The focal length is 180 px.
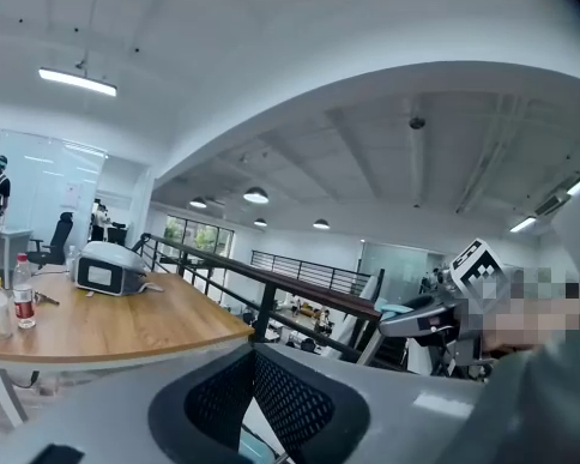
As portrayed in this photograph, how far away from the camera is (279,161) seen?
4610 millimetres

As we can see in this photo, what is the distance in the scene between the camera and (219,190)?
20.908ft

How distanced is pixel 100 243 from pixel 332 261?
6.570 metres

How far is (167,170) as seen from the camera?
268.4 centimetres

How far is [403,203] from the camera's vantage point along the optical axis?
5.604 meters

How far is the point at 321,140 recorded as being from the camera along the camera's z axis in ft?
12.086

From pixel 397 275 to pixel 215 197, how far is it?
7.112m

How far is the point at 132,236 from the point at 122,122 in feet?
7.804

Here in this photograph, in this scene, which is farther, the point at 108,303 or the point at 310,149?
the point at 310,149

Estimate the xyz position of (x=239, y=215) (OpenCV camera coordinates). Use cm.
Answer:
(-205.5, -71.2, 720.0)

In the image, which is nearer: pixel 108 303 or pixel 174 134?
pixel 108 303

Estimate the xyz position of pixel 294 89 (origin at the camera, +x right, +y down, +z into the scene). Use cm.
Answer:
(6.7, -102.5, 116.1)

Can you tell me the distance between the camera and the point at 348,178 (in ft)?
16.390

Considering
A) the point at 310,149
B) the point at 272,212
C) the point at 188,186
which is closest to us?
the point at 310,149

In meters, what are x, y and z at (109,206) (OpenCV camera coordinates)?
(-5.212, -0.921, 3.762)

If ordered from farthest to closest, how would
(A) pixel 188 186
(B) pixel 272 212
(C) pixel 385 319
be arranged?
(B) pixel 272 212, (A) pixel 188 186, (C) pixel 385 319

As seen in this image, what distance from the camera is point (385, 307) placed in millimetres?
265

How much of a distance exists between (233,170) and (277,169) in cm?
141.7

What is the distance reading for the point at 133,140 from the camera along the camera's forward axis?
2.600 m

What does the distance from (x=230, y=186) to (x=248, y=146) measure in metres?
2.607

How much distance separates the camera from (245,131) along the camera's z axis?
156.7 cm

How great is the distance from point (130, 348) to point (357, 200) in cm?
674.3

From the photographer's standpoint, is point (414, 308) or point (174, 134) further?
point (174, 134)
